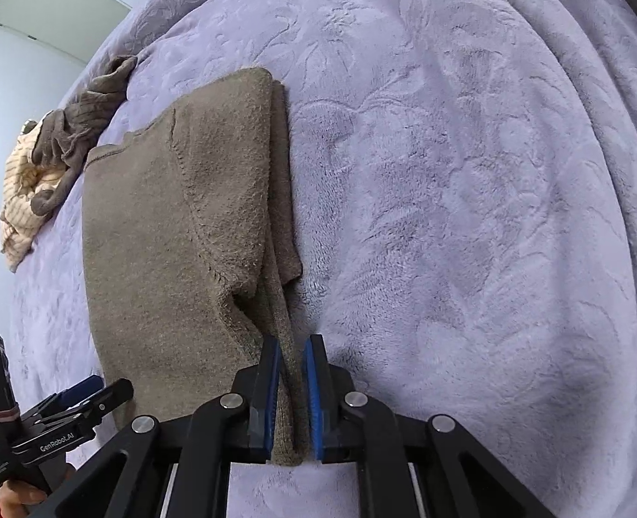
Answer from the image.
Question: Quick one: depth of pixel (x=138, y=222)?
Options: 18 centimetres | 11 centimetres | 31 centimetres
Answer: 18 centimetres

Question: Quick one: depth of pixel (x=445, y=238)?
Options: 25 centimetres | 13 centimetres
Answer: 13 centimetres

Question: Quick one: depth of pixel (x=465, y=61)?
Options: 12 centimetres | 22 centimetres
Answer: 12 centimetres

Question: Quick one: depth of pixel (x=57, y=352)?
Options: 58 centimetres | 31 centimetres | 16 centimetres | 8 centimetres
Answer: 31 centimetres

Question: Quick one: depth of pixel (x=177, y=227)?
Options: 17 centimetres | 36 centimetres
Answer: 17 centimetres

